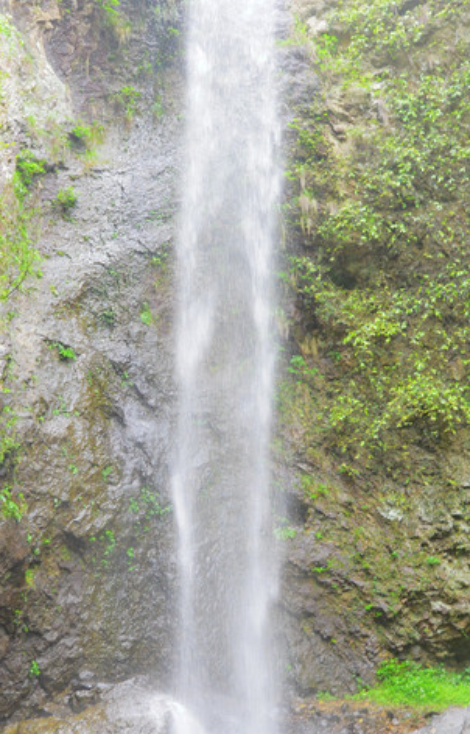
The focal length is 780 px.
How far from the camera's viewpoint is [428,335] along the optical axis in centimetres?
1227

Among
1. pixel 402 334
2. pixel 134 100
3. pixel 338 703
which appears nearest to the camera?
pixel 338 703

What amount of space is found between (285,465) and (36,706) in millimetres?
5077

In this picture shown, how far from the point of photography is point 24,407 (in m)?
11.1

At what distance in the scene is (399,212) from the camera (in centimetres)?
1290

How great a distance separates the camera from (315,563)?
11393 mm

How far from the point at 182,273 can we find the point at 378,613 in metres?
6.34

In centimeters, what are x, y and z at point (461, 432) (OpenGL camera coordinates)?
(333, -99, -1163)

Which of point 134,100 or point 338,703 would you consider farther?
point 134,100

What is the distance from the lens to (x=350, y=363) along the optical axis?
12601mm

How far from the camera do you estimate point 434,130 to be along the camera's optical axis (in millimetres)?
13112

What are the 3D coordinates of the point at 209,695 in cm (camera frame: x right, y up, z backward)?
(-35, -447, -1033)

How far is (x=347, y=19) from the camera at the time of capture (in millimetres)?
14647

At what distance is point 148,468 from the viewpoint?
38.6 feet

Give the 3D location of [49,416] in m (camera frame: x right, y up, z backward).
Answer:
(-2.73, -0.74, -11.30)

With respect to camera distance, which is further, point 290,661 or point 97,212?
point 97,212

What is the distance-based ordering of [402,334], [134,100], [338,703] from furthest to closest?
[134,100] → [402,334] → [338,703]

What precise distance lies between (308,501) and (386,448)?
1.44m

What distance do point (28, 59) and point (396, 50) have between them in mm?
6397

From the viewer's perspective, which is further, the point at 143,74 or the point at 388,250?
the point at 143,74

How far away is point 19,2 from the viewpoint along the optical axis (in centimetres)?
1452

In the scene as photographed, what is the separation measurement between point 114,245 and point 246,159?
9.57 ft

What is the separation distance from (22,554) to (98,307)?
14.0 feet
